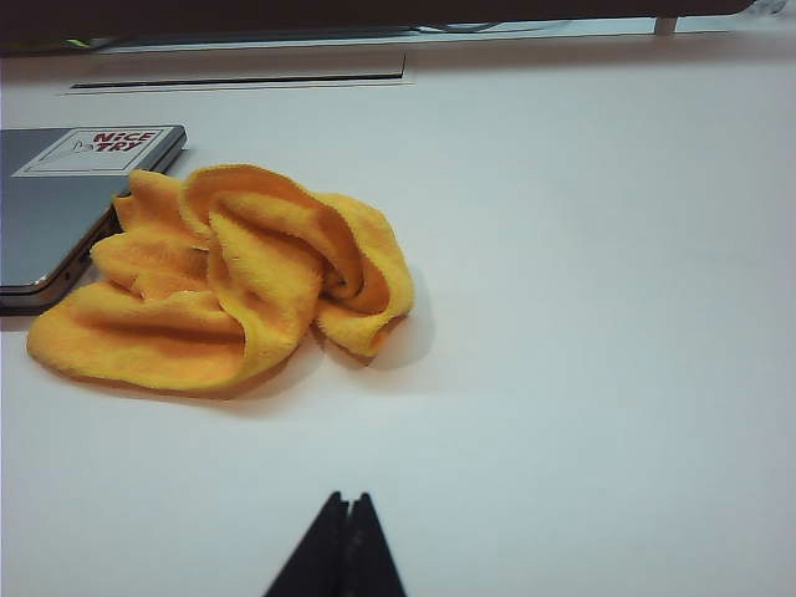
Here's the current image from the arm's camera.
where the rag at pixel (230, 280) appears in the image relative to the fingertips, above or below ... above
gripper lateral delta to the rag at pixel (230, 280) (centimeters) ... left 8
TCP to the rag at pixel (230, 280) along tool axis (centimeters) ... 19
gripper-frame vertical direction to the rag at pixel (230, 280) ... down
